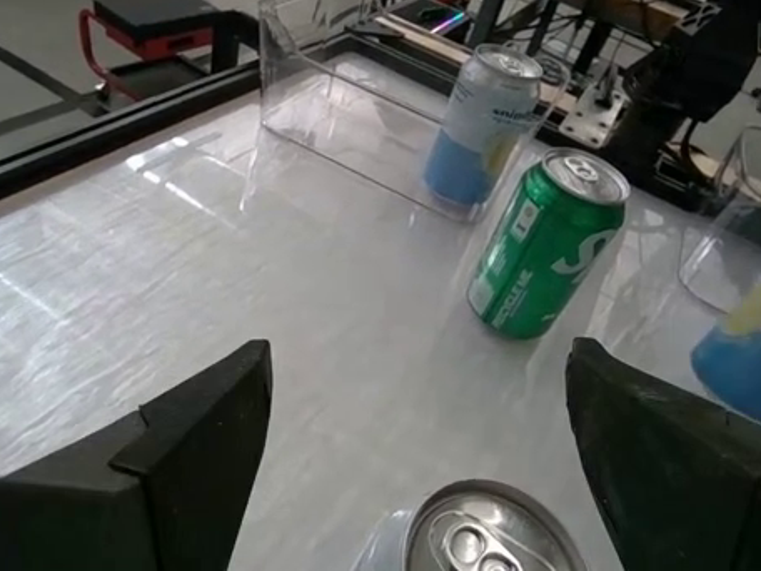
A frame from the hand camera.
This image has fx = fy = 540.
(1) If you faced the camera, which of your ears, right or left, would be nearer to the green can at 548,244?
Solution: Left.
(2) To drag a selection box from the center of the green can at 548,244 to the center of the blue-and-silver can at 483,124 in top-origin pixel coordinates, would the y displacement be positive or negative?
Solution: Negative.
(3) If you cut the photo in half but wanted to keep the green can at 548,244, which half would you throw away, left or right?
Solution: Left.
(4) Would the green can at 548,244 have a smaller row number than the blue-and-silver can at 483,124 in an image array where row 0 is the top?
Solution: No.
